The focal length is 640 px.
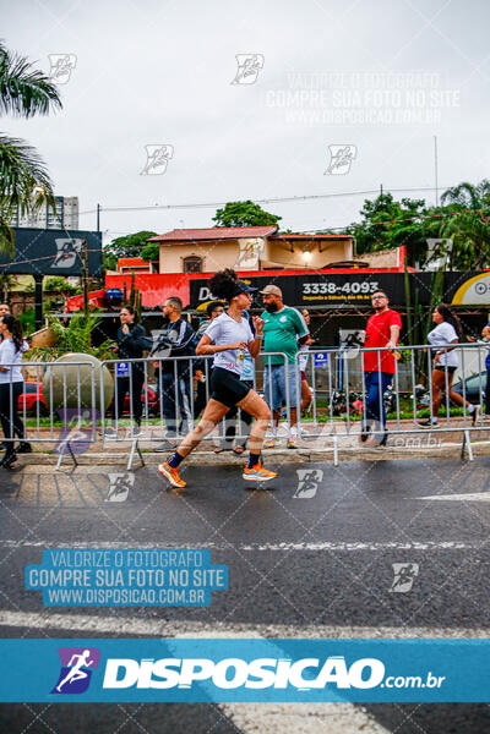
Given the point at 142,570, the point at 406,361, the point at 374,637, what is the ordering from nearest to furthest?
1. the point at 374,637
2. the point at 142,570
3. the point at 406,361

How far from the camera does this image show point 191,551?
12.3 ft

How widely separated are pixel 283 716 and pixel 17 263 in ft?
113

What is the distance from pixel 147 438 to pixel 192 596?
4455 mm

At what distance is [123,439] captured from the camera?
291 inches

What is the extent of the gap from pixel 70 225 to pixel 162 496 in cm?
4787

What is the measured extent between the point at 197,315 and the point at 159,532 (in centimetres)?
2040

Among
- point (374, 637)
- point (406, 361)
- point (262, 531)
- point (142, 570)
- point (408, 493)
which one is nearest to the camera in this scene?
point (374, 637)

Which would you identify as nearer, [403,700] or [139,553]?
[403,700]

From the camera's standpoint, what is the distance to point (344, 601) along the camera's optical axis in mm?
2906

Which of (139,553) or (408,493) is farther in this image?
(408,493)

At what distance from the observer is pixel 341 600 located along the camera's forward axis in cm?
292

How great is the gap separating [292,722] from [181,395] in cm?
587

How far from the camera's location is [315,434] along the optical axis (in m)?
7.09

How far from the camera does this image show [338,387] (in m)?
10.1

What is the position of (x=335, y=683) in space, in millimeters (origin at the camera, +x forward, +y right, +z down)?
(2219, 312, 1098)

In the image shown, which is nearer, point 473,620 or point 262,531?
point 473,620

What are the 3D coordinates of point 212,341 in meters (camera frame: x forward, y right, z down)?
(6.05, -0.31, -0.24)

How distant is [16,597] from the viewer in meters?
3.09

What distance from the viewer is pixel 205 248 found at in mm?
35219

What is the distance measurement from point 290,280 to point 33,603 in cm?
2214

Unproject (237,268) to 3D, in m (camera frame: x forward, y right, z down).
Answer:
(34.03, -0.42, -5.24)

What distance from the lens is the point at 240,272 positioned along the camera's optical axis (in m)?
28.9
